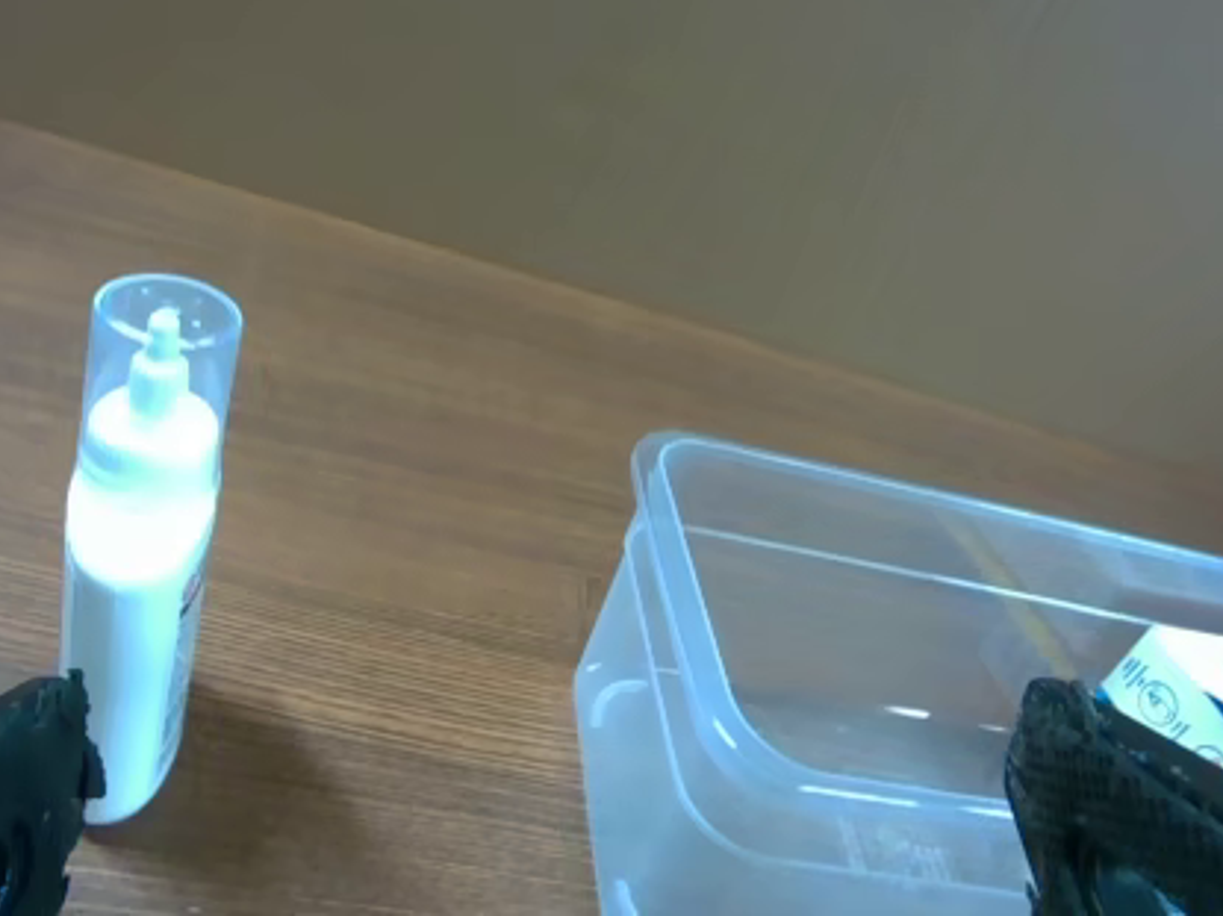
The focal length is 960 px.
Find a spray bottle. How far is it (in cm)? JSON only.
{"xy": [145, 578], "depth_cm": 19.7}
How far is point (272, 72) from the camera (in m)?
0.54
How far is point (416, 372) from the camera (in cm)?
47.3
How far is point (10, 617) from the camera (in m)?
0.28
